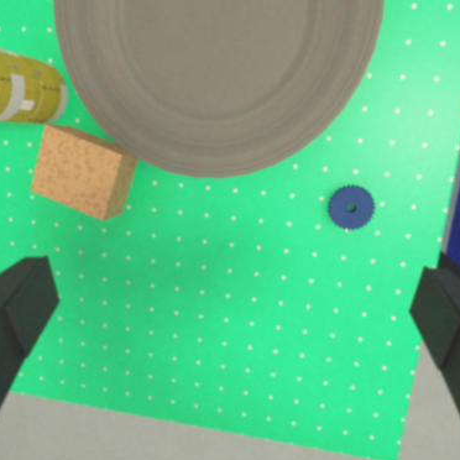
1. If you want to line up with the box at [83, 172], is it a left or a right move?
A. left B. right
A
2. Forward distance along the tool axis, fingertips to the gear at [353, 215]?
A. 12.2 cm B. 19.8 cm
B
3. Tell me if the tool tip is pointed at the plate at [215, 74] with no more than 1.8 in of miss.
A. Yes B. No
A
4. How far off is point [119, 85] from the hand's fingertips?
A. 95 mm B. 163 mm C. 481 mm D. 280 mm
D
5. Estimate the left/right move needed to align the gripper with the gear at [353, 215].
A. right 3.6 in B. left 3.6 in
A
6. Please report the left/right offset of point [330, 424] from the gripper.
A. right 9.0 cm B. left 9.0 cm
A
